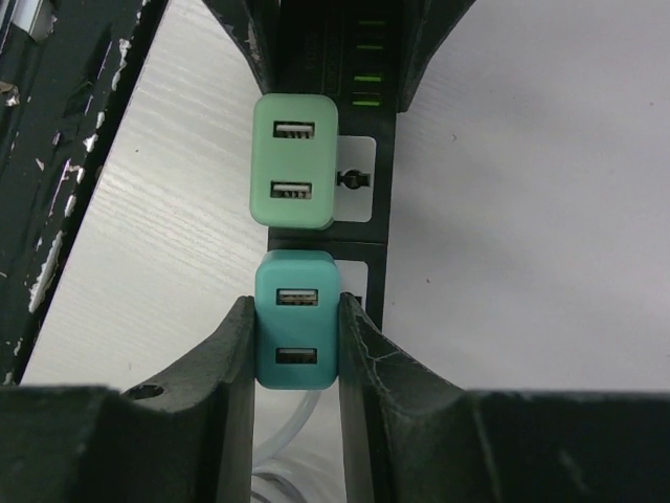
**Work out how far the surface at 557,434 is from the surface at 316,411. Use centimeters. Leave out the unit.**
21.9

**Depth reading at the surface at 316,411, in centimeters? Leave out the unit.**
23.9

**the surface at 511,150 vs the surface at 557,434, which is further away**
surface at 511,150

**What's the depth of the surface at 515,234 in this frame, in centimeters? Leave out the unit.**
22.7

